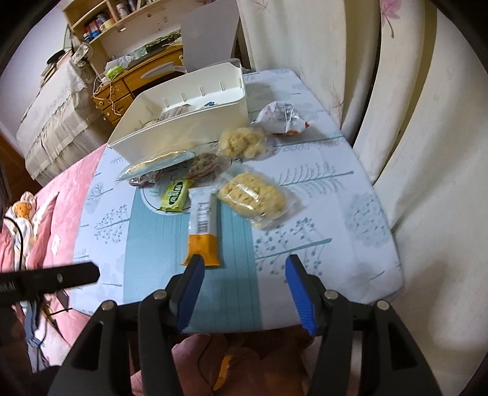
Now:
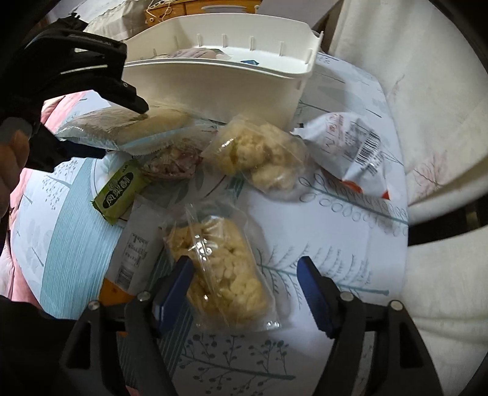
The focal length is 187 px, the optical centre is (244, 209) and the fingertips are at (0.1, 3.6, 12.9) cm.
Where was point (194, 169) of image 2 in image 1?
[216, 160]
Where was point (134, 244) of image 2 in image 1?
[201, 207]
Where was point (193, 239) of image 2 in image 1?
[233, 186]
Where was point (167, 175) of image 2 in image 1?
[204, 168]
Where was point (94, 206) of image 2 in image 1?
[162, 210]
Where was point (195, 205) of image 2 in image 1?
[225, 175]
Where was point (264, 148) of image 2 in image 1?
[243, 138]
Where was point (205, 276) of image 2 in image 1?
[247, 194]
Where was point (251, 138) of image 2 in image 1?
[235, 136]
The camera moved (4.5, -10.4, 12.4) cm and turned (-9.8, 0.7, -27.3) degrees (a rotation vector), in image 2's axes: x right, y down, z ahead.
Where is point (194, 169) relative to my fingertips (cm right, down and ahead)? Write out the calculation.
Match in image 1: (216, 160)
Lens distortion: small
Corrected for the turn = (216, 160) rotated by (9.8, -0.7, 27.3) degrees = (247, 116)
Parallax in x = 247 - 194 = 53 px
Pixels from centre = 247 - 244 = 3 px
Depth = (focal length * move right - pixels from centre * move ahead) / parallax = (187 * 4.5 - 3 * 12.4) / 53 = (841.5 - 37.2) / 53 = 804.3 / 53 = 15.2 cm
Right of the camera ~ -4.3 cm
Down from the camera ~ -3.4 cm
From the fingertips = (right, down, depth) - fingertips = (-4.3, -3.4, 15.2) - (0.1, 3.6, 12.9) = (-4.4, -7.0, 2.3) cm
If I closed now, would that point be between the fingertips? no
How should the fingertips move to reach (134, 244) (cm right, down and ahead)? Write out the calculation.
Match in image 1: (201, 207)
Lens distortion: noticeable, but triangulation still works here
Corrected for the turn = (201, 207) rotated by (9.8, -0.7, 27.3) degrees = (211, 155)
Parallax in y = 155 - 244 = -89 px
Pixels from centre = 155 - 209 = -54 px
Depth = (focal length * move down - pixels from centre * move ahead) / parallax = (187 * (-10.4) - (-54) * 12.4) / (-89) = (-1944.8 - (-669.6)) / (-89) = -1275.2 / (-89) = 14.3 cm
Right of the camera ~ -9.8 cm
Down from the camera ~ 3.1 cm
From the fingertips = (right, down, depth) - fingertips = (-9.8, 3.1, 14.3) - (0.1, 3.6, 12.9) = (-9.9, -0.5, 1.4) cm
If I closed now, would that point be between the fingertips? no
